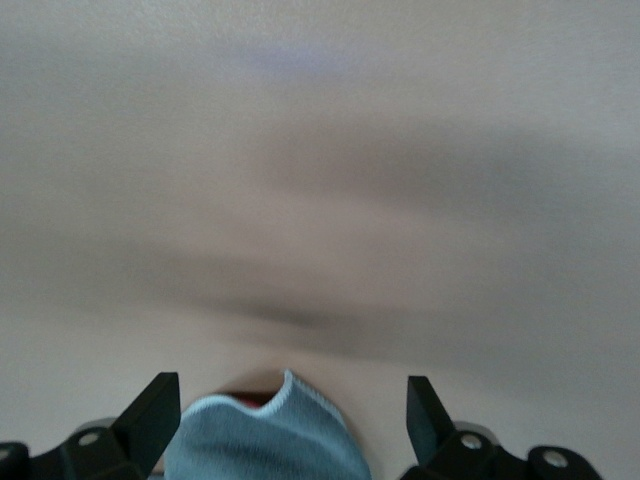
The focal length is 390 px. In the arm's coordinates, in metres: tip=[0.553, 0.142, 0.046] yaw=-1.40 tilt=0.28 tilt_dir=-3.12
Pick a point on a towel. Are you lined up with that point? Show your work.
Towel: pixel (296, 437)
Spot straight below the gripper: (305, 315)
Error right in the image ~ -0.007 m
Error up in the image ~ -0.085 m
Image right, in the arm's axes = (cos(yaw), sin(yaw)) = (cos(-1.40), sin(-1.40)) = (0.170, -0.985)
Image up, in the arm's axes = (-sin(yaw), cos(yaw)) = (0.985, 0.170)
Move = error right * image right + error up * image up = -0.007 * (0.170, -0.985) + (-0.085) * (0.985, 0.170) = (-0.085, -0.008) m
Target = tip + move = (0.553, 0.142) + (-0.085, -0.008) = (0.468, 0.134) m
Length of the move = sqrt((-0.085)**2 + (-0.008)**2) = 0.085 m
Lined up (within 0.02 m)? 0.085 >= 0.02, so no
